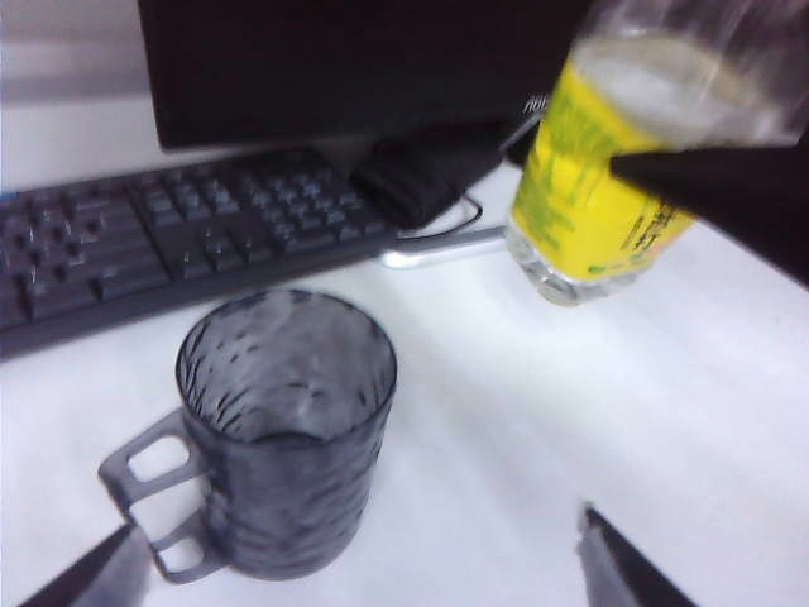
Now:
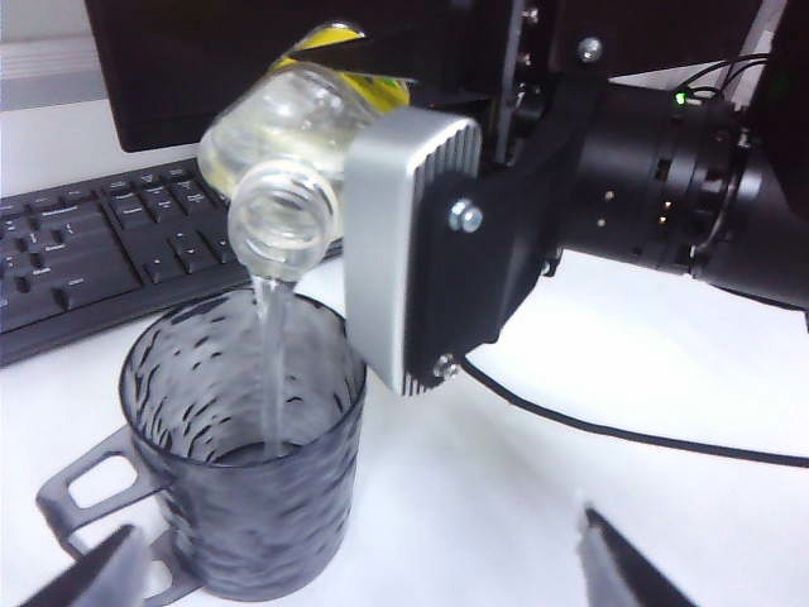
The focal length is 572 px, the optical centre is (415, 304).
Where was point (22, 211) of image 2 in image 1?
[56, 203]
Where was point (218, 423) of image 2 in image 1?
[246, 412]
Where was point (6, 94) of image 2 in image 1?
[48, 90]
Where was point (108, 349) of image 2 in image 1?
[139, 339]
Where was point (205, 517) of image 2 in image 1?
[245, 495]
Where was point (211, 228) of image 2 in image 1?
[239, 229]
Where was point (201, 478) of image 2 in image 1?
[249, 458]
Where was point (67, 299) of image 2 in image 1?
[101, 290]
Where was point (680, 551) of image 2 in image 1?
[671, 552]
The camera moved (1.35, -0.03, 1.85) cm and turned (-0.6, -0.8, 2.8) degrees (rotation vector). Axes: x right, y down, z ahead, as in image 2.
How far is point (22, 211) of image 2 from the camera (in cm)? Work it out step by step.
In image 1: (56, 203)
Lens distortion: small
Without the rotation = (56, 203) rotated by (0.6, 0.8, -2.8) degrees = (62, 215)
Parallax in x = 62 - 22 = 40 px
Pixels from centre = 62 - 415 = -353 px
Depth = (focal length * move right - pixels from centre * move ahead) / parallax = (572 * 1.35 - (-353) * 1.85) / 40 = (772.2 - (-653.05)) / 40 = 1425.25 / 40 = 35.6 cm
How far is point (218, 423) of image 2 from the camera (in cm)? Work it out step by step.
In image 1: (246, 412)
Lens distortion: small
Without the rotation = (246, 412) rotated by (0.6, 0.8, -2.8) degrees = (260, 413)
Parallax in x = 260 - 218 = 42 px
Pixels from centre = 260 - 415 = -155 px
Depth = (focal length * move right - pixels from centre * move ahead) / parallax = (572 * 1.35 - (-155) * 1.85) / 42 = (772.2 - (-286.75)) / 42 = 1058.95 / 42 = 25.2 cm
